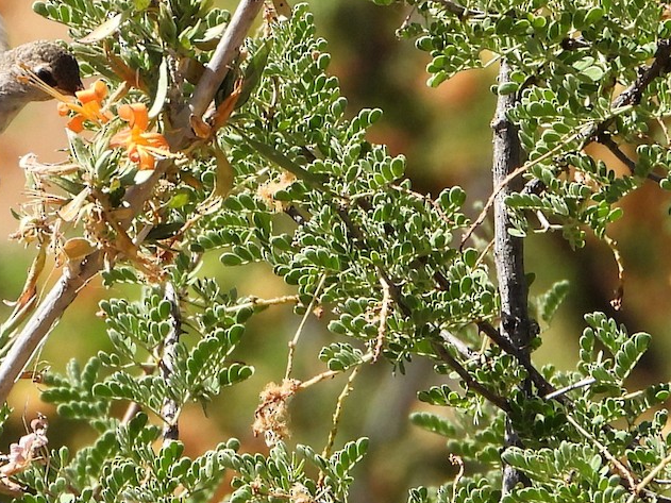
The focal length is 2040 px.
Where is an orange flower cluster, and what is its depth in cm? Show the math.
Pixel: (121, 138)
Endpoints: (63, 99), (167, 153)
Apparent size = √((167 - 63)² + (153 - 99)²) = 117 px
Real size ≈ 3.3 cm
Depth = focal length · real size / apparent size = 2040 · 3.3 / 117 = 57.5 cm
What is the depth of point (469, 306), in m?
0.61
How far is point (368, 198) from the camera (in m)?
0.62
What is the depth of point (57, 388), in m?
0.66
